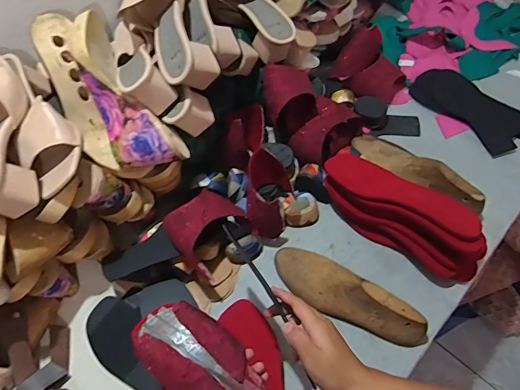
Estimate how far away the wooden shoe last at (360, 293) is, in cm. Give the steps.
Edges: (274, 256), (426, 341)
Real size: about 25.5 cm
Size in the image = sqrt((426 - 274)^2 + (341 - 256)^2) = 174 px
Focal length: about 410 px
Depth = focal length * real size / size in the image = 410 * 25.5 / 174 = 60.1 cm
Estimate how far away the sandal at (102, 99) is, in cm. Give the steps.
Edges: (45, 14), (150, 170)
Real size: about 26.2 cm
Size in the image = sqrt((150 - 45)^2 + (170 - 14)^2) = 188 px
Depth = focal length * real size / size in the image = 410 * 26.2 / 188 = 57.1 cm
